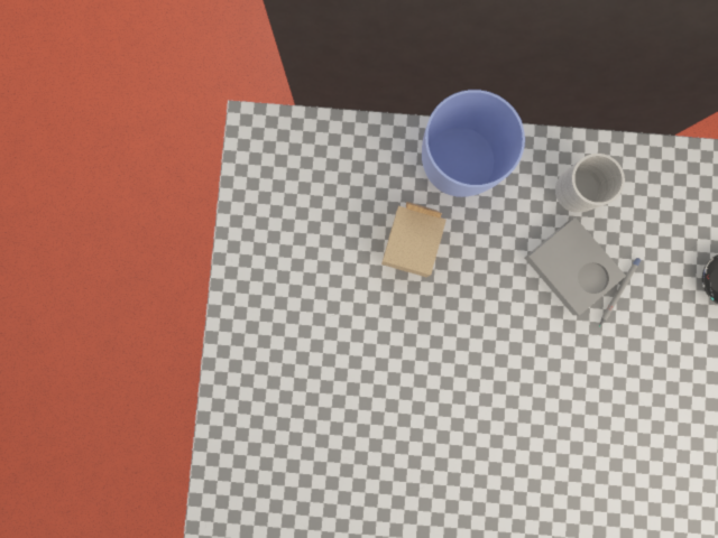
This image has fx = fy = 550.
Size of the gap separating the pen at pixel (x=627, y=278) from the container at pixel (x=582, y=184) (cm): 10
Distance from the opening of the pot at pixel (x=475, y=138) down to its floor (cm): 11
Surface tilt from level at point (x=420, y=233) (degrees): 0
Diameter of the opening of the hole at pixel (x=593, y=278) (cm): 5
